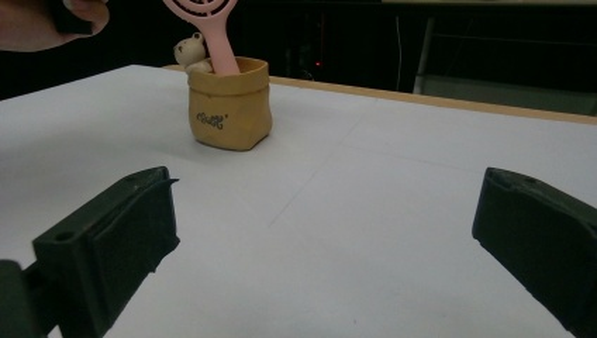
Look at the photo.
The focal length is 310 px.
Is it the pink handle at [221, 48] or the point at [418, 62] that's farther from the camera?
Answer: The point at [418, 62]
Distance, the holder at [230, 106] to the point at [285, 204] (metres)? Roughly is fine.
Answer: 0.11 m
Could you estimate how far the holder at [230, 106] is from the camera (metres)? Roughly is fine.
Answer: 0.28 m
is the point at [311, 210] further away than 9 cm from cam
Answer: Yes
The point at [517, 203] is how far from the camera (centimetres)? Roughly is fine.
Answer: 8 cm
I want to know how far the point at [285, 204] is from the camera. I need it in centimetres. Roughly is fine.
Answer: 23 cm
